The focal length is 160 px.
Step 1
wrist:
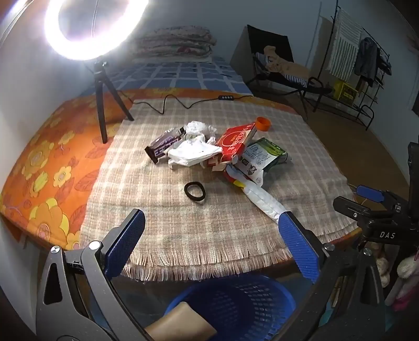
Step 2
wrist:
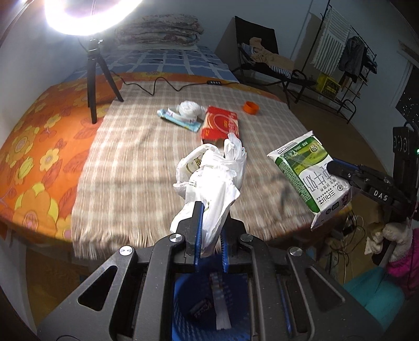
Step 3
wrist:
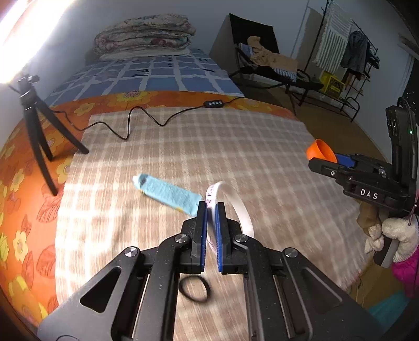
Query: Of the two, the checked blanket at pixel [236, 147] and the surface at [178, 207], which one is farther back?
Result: The checked blanket at pixel [236, 147].
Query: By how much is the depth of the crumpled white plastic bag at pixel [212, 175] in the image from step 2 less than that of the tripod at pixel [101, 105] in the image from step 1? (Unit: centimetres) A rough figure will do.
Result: 19cm.
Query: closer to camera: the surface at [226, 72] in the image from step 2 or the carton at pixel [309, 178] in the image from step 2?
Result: The carton at pixel [309, 178] in the image from step 2.
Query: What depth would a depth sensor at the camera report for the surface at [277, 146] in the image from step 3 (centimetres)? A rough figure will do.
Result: 37cm.
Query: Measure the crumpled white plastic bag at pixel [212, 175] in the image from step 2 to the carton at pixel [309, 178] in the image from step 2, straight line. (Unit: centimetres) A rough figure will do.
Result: 16cm.
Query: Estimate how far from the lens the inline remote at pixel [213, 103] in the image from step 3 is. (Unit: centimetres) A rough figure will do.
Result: 43cm.
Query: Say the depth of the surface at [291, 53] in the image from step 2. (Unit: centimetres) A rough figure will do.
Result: 160cm.
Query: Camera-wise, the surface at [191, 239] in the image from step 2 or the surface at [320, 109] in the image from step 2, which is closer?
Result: The surface at [191, 239] in the image from step 2.
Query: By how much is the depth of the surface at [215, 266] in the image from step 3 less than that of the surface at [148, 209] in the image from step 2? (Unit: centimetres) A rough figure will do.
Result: 4cm.
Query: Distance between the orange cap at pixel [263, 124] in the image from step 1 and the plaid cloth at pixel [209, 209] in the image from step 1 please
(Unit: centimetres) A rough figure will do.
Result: 33cm.
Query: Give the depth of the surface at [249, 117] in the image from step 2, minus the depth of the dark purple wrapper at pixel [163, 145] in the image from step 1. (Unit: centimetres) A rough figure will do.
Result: 15cm.
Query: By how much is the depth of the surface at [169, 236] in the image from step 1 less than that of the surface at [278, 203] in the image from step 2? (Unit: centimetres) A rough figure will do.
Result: 5cm.
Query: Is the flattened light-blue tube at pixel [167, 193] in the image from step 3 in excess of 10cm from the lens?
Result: Yes.
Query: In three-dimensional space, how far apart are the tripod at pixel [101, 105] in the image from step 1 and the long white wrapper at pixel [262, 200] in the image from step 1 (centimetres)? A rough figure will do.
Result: 41cm.
